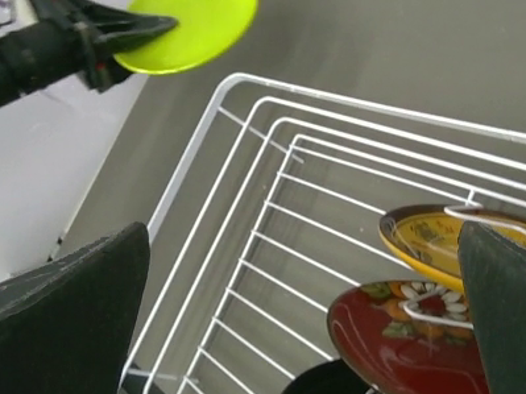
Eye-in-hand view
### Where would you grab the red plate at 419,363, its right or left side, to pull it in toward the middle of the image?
left

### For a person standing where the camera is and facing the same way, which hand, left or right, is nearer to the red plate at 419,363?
right

